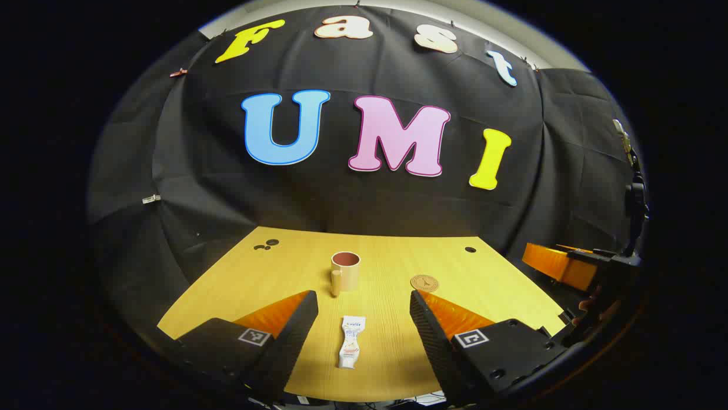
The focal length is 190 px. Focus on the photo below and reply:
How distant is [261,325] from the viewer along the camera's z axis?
3.06 inches

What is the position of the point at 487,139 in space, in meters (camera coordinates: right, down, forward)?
(0.504, -0.310, 0.610)

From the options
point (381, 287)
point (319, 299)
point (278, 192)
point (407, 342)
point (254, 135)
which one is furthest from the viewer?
point (278, 192)

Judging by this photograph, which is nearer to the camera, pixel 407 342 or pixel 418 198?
pixel 407 342

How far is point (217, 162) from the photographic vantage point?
604 mm

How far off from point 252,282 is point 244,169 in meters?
0.490

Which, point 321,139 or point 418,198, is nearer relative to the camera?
point 321,139

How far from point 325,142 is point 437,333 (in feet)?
2.160

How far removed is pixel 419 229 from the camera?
0.805 meters

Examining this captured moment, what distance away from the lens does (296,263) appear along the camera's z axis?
550mm

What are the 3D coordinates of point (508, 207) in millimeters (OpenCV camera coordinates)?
(736, 9, 758)

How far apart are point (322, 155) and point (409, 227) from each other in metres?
0.490

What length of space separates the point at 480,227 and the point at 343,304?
0.773m

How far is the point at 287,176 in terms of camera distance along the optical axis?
26.38 inches

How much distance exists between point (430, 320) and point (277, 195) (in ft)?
2.424

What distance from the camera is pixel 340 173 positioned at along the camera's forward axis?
2.214ft

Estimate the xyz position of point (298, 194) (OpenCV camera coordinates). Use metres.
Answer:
(-0.257, -0.049, 0.708)

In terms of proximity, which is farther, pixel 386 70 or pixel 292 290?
pixel 386 70

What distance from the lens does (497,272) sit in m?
0.554

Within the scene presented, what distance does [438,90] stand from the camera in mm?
532

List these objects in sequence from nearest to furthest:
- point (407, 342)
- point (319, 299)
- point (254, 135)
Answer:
point (407, 342), point (319, 299), point (254, 135)

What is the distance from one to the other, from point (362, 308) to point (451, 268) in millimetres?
372

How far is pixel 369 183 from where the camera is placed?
0.697 meters
